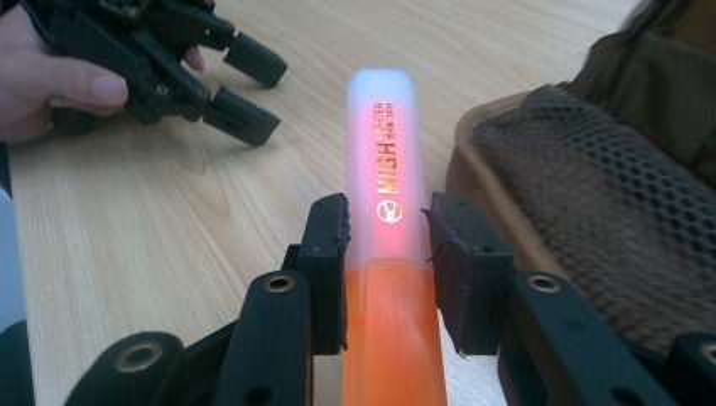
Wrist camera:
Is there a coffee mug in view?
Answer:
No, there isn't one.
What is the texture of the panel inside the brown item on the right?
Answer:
It is a dark mesh with a net-like pattern of small holes.
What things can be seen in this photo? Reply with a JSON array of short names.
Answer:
["highlighter", "black gripper jaws", "second black gripper", "hand", "brown bag or case with mesh", "wooden table"]
How far off is the point at [519, 301] from whoever took this picture, in mm? Roughly is fine. Leave out the unit.
Answer:
65
What is the depth value of the highlighter at [384, 246], in mm? Roughly is fine. Leave out the unit.
Answer:
85
what is distance of the point at [460, 32] to the camera
Give it in mm. Roughly is fine. Leave out the unit.
Answer:
321
Are the camera and the point at [299, 24] less than 760 mm apart? Reply YES or NO.
Answer:
YES
